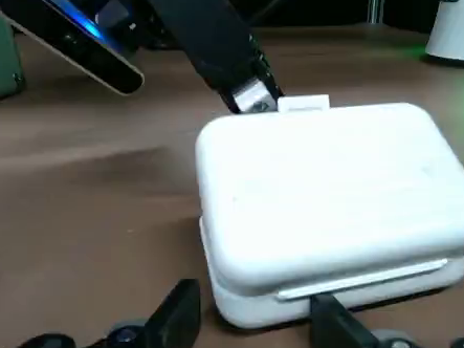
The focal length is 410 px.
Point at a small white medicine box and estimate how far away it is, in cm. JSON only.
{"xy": [354, 203], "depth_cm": 15.0}
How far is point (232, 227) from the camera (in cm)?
14.0
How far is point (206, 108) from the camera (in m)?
0.429
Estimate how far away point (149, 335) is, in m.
0.108
